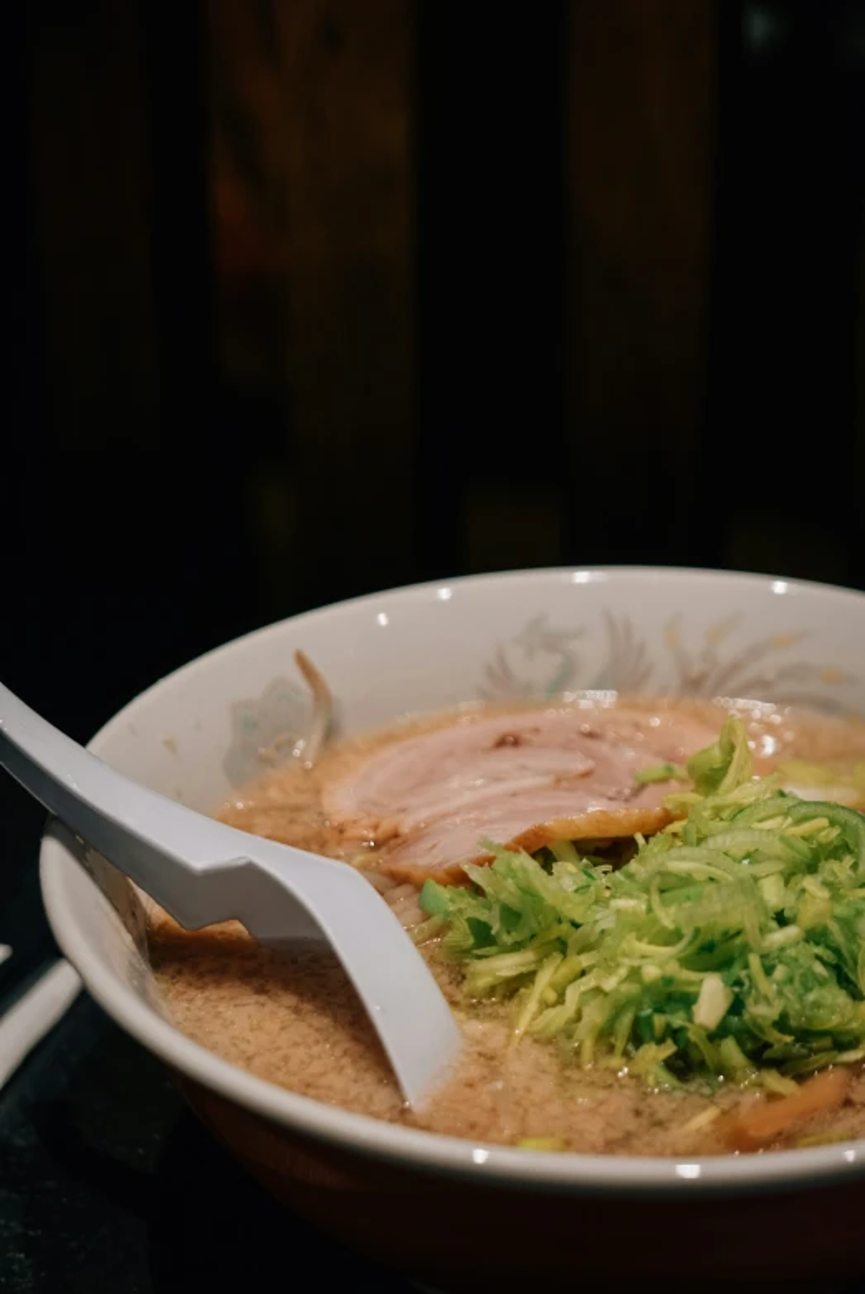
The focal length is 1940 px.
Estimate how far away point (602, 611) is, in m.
0.47
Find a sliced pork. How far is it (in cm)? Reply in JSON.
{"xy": [508, 786], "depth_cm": 41.8}
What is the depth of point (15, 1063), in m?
0.39
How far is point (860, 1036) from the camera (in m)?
0.34
